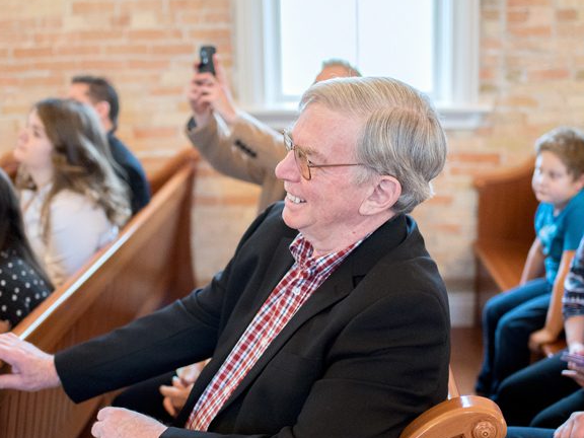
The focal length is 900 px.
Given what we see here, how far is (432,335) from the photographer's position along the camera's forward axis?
1.58m

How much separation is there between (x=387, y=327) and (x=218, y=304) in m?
0.63

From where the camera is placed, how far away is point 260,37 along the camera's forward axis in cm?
482

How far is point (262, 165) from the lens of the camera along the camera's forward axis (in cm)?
339

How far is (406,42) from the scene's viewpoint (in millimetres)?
4937

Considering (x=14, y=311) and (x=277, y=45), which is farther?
(x=277, y=45)

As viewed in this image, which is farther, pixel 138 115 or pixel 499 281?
pixel 138 115

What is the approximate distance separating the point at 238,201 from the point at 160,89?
75 cm

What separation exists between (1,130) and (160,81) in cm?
97

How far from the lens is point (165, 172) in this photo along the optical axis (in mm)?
4923

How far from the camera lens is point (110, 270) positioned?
3.16m

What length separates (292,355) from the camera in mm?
1663

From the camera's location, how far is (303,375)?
1.64 metres

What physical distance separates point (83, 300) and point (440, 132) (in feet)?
4.90

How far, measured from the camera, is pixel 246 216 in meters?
5.10

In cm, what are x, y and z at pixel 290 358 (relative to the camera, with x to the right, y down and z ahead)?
(0, 26, 166)

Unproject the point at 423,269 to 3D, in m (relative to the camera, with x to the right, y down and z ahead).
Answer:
(0.24, 0.09, 1.66)

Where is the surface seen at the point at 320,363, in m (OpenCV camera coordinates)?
(0.05, 0.26, 1.64)

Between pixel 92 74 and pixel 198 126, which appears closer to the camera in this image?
pixel 198 126

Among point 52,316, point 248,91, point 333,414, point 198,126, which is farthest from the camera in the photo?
point 248,91

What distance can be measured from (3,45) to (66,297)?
9.37 feet

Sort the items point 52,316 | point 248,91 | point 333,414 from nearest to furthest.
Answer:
point 333,414 < point 52,316 < point 248,91

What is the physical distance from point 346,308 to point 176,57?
3.54 meters
